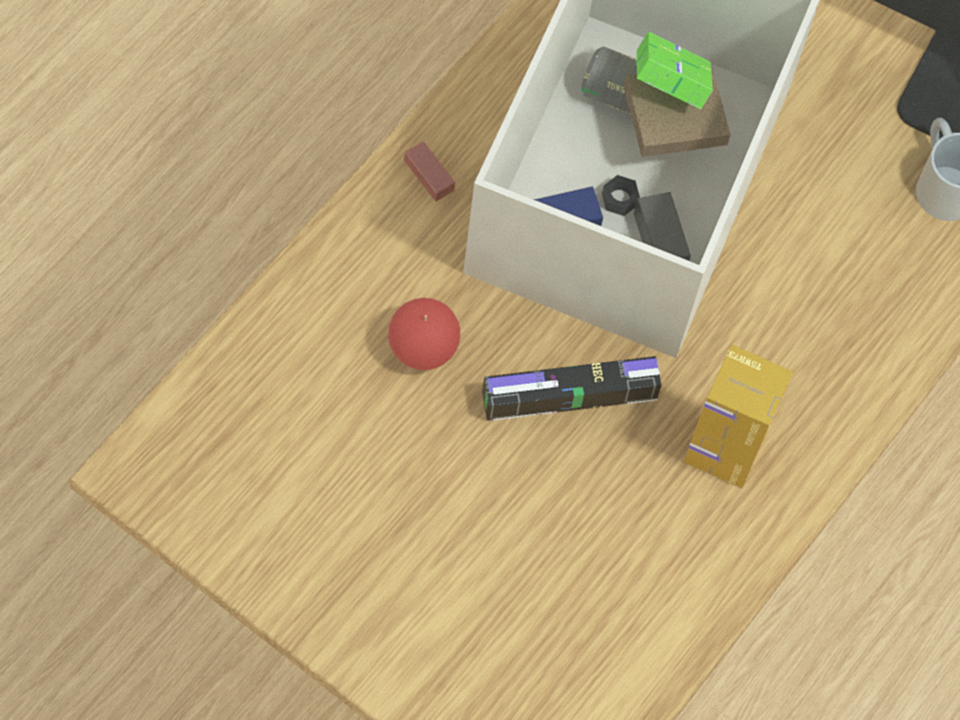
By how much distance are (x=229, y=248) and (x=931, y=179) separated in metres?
1.247

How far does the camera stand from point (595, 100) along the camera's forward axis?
300.6 centimetres

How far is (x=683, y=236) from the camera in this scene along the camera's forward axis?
2918mm

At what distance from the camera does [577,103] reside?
302.7 cm

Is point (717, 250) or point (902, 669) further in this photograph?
point (902, 669)

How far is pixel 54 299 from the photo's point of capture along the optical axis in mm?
3773

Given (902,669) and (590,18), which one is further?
(902,669)

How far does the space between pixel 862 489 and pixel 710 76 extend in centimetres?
101.1

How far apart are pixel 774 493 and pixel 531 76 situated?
20.87 inches

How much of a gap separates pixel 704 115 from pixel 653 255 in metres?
0.283

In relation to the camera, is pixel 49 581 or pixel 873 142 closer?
pixel 873 142

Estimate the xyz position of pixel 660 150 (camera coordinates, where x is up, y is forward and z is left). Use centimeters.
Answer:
(23.7, 292.2, -20.4)

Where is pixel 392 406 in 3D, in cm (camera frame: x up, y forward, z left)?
(-5.1, 286.1, 9.7)

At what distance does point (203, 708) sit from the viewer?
3539 mm

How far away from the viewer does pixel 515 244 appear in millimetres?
2817

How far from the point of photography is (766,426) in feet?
8.803

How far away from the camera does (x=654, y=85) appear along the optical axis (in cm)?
287.8
